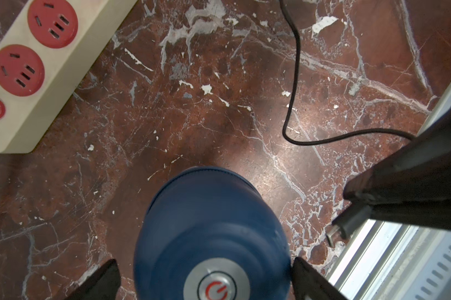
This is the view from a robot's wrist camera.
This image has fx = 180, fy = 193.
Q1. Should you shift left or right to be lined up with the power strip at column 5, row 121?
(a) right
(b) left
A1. (b) left

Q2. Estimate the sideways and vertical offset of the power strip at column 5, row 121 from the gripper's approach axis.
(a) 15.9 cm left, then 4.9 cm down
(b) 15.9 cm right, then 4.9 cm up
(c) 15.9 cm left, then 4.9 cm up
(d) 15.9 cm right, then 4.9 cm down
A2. (c) 15.9 cm left, then 4.9 cm up

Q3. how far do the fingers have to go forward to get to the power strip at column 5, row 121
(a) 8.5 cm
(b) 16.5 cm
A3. (a) 8.5 cm

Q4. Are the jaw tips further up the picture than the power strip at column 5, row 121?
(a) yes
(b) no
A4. (b) no

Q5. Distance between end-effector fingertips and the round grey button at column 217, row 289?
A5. 1.6 cm

